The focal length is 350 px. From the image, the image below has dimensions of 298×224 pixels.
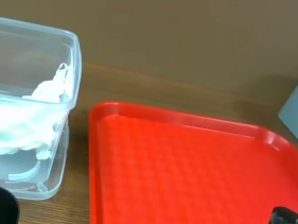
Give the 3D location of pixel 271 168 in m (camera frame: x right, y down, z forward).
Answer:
(0.158, 0.074, 0.478)

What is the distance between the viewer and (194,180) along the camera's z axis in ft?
1.34

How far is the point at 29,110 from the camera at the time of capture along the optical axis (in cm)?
26.0

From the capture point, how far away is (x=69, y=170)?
36.0cm

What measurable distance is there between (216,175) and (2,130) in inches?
9.96

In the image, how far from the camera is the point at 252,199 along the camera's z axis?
41.1 cm

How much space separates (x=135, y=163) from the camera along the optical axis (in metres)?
0.40

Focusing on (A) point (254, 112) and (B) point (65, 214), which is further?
(A) point (254, 112)

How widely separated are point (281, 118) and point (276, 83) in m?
0.08

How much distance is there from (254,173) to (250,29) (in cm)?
27.4

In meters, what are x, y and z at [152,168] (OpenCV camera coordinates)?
(0.002, 0.065, 0.403)

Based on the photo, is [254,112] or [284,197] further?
[254,112]

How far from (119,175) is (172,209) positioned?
0.214ft

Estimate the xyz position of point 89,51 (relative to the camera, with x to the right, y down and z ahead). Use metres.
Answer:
(-0.106, -0.107, 0.600)

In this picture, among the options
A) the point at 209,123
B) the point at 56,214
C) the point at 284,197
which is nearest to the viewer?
the point at 56,214

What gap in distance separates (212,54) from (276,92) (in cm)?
15.5

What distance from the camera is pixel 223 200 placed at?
1.288ft

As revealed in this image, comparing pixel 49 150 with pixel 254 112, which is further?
pixel 254 112

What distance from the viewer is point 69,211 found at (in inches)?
12.36

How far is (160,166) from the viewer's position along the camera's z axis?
1.345ft

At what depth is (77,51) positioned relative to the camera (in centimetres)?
36.4

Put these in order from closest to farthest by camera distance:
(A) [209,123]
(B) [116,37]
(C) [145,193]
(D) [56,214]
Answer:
(D) [56,214] → (C) [145,193] → (A) [209,123] → (B) [116,37]

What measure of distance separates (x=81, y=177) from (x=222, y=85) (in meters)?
0.39
